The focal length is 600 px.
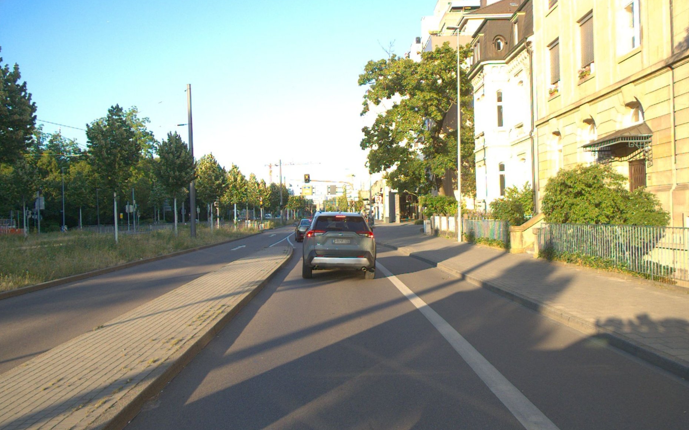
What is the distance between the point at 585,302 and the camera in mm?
10130

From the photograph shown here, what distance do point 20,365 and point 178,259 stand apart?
662 inches

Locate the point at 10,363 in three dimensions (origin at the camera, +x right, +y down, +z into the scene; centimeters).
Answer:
(-391, 166, 706)

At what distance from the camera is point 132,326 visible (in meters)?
8.26

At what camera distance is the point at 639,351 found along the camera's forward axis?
6929mm

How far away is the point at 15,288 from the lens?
13013 millimetres

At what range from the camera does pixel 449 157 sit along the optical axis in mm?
44027

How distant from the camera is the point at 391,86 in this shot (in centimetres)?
4345

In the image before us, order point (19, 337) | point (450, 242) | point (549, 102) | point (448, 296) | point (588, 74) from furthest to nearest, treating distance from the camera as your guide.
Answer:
point (450, 242) → point (549, 102) → point (588, 74) → point (448, 296) → point (19, 337)

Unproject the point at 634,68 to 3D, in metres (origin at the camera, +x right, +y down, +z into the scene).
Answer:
(9.61, -4.63, 19.79)

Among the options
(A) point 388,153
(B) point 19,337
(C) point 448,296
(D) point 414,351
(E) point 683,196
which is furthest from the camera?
(A) point 388,153

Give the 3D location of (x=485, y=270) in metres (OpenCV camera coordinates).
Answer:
(3.84, 1.44, 16.31)

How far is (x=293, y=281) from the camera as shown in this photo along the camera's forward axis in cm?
1448

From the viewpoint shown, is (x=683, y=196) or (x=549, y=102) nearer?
(x=683, y=196)

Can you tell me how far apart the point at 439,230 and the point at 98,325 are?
2988 cm

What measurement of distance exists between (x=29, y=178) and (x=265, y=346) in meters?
44.6

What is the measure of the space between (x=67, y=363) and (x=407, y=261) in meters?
16.5

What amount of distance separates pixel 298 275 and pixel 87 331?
777 centimetres

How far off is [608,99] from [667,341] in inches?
651

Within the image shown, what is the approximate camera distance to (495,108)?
3399 centimetres

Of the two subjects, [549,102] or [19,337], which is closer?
[19,337]

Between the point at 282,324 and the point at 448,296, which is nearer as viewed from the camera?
the point at 282,324

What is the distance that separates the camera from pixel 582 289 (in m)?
11.7
